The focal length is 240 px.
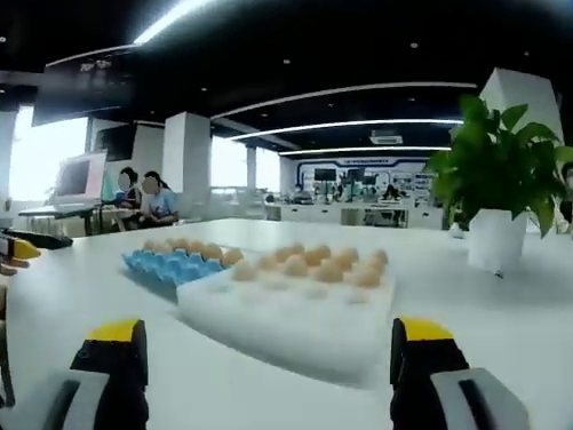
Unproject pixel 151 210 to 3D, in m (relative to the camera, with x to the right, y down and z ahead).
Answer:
(-1.432, -0.037, 2.287)

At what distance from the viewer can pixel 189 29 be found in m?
1.912

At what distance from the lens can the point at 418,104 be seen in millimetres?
3741

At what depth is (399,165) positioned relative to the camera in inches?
200.23

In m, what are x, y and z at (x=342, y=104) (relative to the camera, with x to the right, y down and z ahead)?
(1.111, -2.116, 4.235)

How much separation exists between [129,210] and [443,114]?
5.631 metres

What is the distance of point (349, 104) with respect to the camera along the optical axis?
13.787ft

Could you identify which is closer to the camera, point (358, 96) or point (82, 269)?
point (82, 269)

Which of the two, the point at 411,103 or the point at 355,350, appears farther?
the point at 411,103

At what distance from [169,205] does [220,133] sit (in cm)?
345.8

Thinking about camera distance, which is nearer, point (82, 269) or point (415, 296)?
point (415, 296)

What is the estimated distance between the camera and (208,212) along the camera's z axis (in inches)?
90.68

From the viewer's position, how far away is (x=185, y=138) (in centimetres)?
425.3

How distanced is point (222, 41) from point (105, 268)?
113.88 inches

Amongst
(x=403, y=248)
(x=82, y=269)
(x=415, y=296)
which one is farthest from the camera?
(x=403, y=248)

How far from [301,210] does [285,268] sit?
265.8 centimetres

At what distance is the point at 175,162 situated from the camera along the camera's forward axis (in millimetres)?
4307

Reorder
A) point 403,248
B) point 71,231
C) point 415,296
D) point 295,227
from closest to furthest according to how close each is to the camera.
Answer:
1. point 415,296
2. point 403,248
3. point 295,227
4. point 71,231

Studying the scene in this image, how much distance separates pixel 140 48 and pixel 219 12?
1.638 metres

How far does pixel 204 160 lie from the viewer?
15.567 ft

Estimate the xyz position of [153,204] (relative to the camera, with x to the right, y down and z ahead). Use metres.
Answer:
(-1.408, -0.111, 2.296)

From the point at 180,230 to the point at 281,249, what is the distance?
2.195ft

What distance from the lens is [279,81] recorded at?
341.0 centimetres
